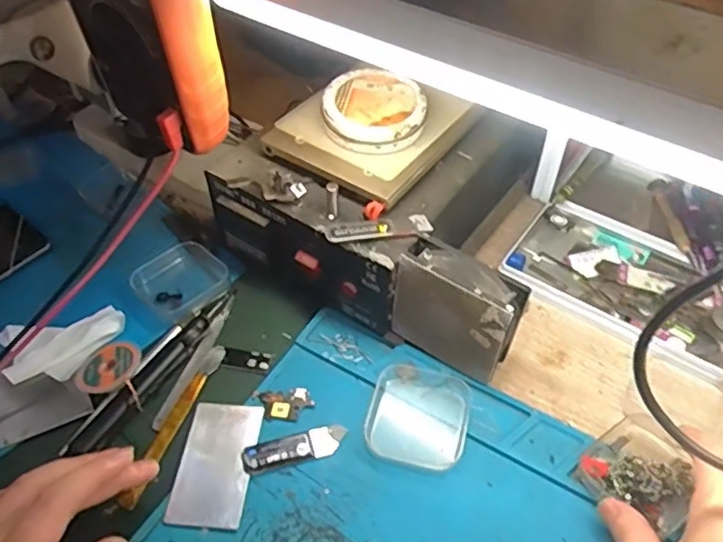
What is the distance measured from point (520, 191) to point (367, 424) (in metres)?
0.27

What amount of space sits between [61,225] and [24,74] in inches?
8.61

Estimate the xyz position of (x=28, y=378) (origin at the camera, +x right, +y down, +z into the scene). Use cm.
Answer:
(-23.1, 7.4, 42.8)

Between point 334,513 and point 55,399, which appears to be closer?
point 334,513

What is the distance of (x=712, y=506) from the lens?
0.945 feet

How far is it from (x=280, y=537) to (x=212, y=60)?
0.28m

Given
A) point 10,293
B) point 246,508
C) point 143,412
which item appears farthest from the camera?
point 10,293

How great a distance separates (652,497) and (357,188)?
25.7cm

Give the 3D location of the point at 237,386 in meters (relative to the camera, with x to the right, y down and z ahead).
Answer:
(-0.086, 0.080, 0.429)

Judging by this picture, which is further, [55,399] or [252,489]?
[55,399]

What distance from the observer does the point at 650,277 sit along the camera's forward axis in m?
0.49

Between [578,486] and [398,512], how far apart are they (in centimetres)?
11.2

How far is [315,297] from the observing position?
0.46m

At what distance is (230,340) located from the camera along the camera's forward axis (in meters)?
0.46

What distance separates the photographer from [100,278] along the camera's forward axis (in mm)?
493

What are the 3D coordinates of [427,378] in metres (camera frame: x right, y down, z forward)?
(0.045, 0.074, 0.426)

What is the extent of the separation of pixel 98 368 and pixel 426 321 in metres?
0.23

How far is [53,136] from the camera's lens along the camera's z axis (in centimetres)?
59.9

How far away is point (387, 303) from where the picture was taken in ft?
1.40

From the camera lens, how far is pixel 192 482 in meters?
0.38

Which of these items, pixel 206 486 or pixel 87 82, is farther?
pixel 87 82

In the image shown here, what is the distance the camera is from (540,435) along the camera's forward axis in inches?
15.81

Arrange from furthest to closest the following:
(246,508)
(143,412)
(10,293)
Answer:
(10,293) > (143,412) > (246,508)
